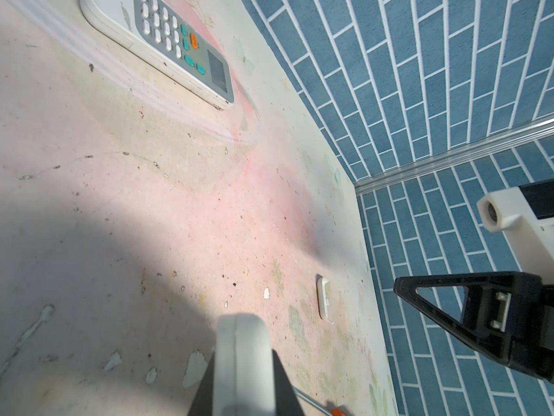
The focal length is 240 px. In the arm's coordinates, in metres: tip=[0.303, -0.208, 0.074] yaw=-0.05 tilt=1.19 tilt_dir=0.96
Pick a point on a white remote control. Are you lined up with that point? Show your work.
White remote control: at (123, 9)
Spot straight below the gripper: (141, 356)
Gap right in the picture ~ -0.060 m
Gap up in the picture ~ 0.190 m
Picture right, in the arm's axes = (cos(yaw), sin(yaw)) = (cos(-0.05), sin(-0.05)) = (0.999, -0.050)
Picture up, in the arm's axes = (-sin(yaw), cos(yaw)) = (0.050, 0.999)
Move = gap right * picture right + gap up * picture up = -0.060 * (0.999, -0.050) + 0.190 * (0.050, 0.999) = (-0.050, 0.193) m
New position = tip + move = (0.303, -0.208) + (-0.050, 0.193) = (0.253, -0.015) m
Distance to move = sqrt((-0.050)**2 + 0.193**2) = 0.199 m
Lined up (within 0.02 m)? 0.199 >= 0.02, so no
